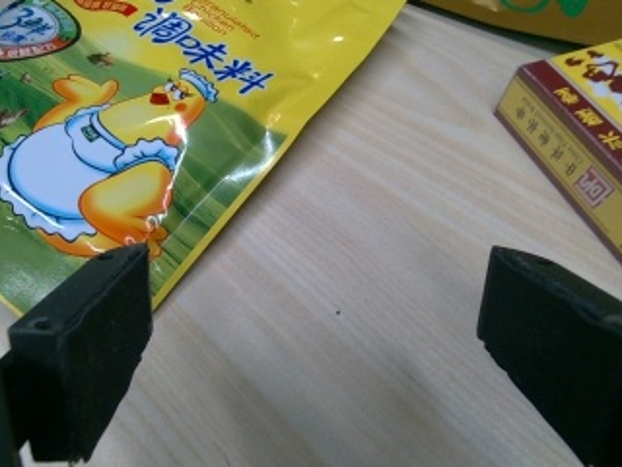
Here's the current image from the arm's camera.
Estimate depth: point 238,329. In cm, please. Digits only.
12.7
What's the camera depth reading for point 47,152? In cm, please. Digits only.
12.9
Estimate how far from the lens point 207,57 is. In cm, please. Digits only.
16.1
Camera distance of point 284,187? In cm, please. Digits only.
15.5
